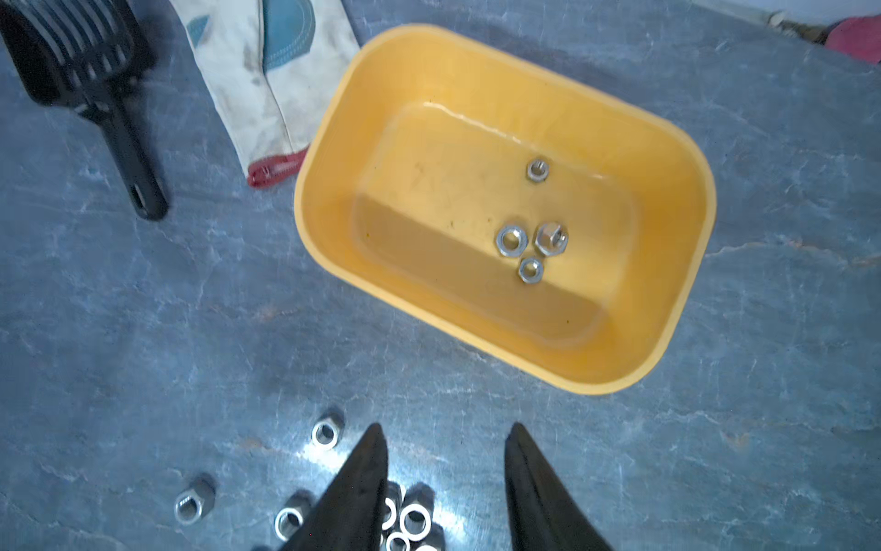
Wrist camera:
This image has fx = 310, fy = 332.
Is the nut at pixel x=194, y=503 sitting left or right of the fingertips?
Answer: Left.
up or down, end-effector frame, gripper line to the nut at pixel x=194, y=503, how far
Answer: Down by 177 millimeters.
